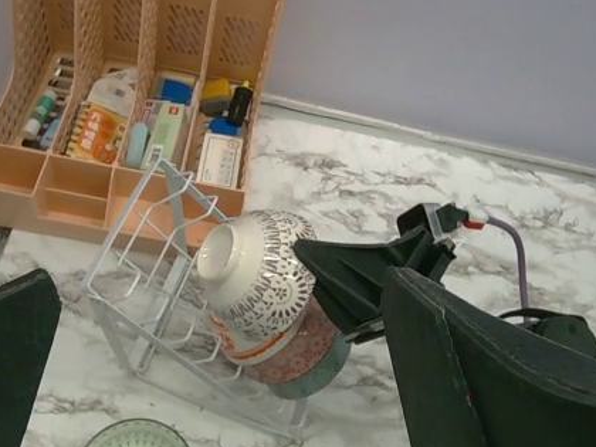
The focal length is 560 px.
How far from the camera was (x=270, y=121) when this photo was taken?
86.7cm

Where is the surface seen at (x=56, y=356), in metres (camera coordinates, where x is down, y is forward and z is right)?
(0.151, 0.608, -0.274)

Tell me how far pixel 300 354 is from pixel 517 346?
0.451m

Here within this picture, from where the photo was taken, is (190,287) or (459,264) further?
(459,264)

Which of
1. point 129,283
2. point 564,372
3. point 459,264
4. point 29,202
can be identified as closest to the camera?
point 564,372

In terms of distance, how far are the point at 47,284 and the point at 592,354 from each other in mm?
381

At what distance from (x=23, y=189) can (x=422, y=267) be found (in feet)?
1.659

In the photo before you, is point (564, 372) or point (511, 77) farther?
point (511, 77)

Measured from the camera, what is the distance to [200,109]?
2.722 feet

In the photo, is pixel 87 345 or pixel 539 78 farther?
pixel 539 78

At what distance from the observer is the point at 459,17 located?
2.488ft

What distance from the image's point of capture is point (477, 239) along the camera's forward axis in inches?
33.22

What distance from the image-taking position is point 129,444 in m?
0.540

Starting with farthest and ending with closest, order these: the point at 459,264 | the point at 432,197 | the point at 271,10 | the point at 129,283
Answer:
the point at 432,197 → the point at 459,264 → the point at 271,10 → the point at 129,283

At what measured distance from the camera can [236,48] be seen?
81.1 centimetres

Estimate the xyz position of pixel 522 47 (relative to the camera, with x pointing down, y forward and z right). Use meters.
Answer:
(-0.243, 0.789, 0.309)

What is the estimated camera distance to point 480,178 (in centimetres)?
91.0

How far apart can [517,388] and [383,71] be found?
2.641ft

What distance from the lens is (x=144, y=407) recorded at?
60.5 cm

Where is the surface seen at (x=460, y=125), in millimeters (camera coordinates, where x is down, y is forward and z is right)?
(-158, 917, 259)

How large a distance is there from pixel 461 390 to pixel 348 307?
331 millimetres

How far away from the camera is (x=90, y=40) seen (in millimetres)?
727

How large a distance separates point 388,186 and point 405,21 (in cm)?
23.7
